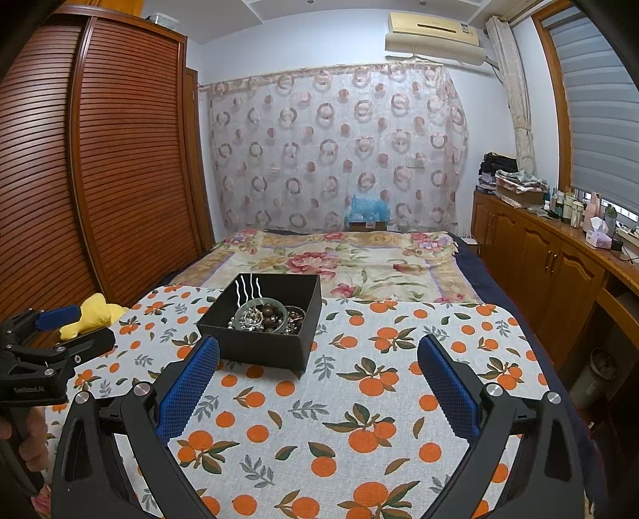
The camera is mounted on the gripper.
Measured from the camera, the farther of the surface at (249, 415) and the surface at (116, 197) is the surface at (116, 197).
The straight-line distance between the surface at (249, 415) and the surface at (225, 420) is 27 millimetres.
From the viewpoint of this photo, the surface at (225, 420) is 204 millimetres away.
